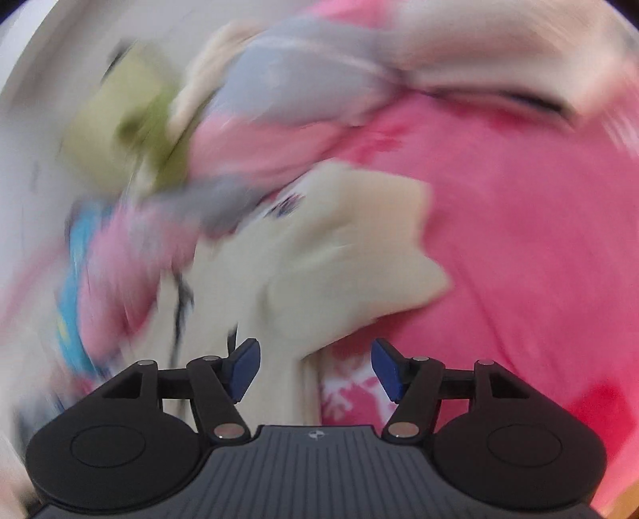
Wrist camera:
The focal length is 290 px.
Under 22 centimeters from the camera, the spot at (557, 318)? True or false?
True

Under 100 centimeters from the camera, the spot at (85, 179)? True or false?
False

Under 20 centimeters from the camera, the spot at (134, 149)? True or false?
False

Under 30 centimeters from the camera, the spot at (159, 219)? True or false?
False

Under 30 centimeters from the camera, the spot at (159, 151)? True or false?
False

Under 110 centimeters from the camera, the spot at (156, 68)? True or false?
False

